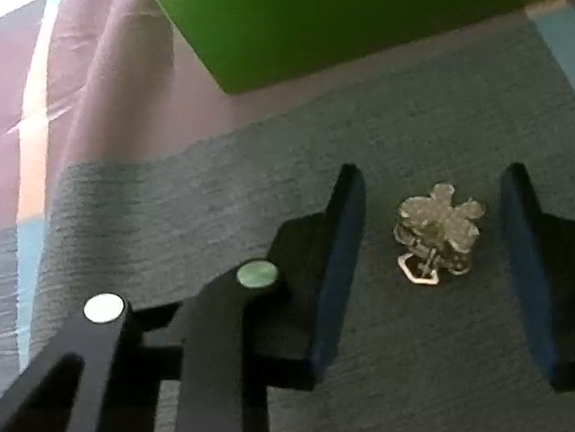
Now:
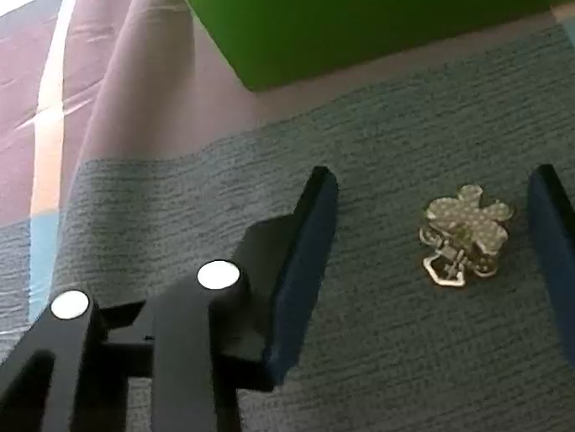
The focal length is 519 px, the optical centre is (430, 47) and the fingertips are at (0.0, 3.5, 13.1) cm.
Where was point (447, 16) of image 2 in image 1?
[419, 15]
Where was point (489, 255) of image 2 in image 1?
[462, 253]
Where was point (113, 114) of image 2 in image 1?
[94, 119]
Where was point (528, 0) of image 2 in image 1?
out of view
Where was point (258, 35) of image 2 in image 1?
[235, 39]
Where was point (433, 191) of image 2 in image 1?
[407, 190]
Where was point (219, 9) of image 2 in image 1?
[195, 14]
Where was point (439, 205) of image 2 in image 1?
[411, 203]
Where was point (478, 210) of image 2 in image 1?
[451, 208]
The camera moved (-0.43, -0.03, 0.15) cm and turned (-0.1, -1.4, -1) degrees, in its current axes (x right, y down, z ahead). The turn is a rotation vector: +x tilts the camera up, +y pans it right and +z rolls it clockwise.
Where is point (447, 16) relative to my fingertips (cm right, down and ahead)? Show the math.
Same point in image 1: (419, 15)
Lens distortion: small
Corrected for the turn = (419, 15) rotated by (0.1, 1.4, 1) degrees = (432, 14)
Parallax in x = 432 - 447 = -15 px
Pixels from centre = 432 - 430 = 2 px
Depth = (focal length · move right - pixels from centre · move ahead) / parallax = (519 · (-0.43) - 2 · 0.15) / (-15) = (-223.17 - 0.3) / (-15) = -223.47 / (-15) = 14.9 cm
Right of the camera = (x - centre x) · depth / focal length = (447 - 430) · 14.9 / 519 = 0.5 cm
Down from the camera = (y - centre y) · depth / focal length = (16 - 47) · 14.9 / 519 = -0.9 cm
From the fingertips = (right, down, depth) - fingertips = (0.5, -0.9, 14.9) - (0.0, 3.5, 13.1) = (0.5, -4.4, 1.8) cm
Would closing now pinch that exact spot? no
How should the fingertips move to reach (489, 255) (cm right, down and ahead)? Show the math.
Same point in image 1: (462, 253)
Lens distortion: too large to triangulate
Depth ≈ 11.4 cm
Right of the camera ≈ 1.4 cm
Down from the camera ≈ 4.9 cm
From the fingertips = (right, down, depth) - fingertips = (1.4, 4.9, 11.4) - (0.0, 3.5, 13.1) = (1.4, 1.4, -1.7) cm
Would closing now pinch that exact spot? yes
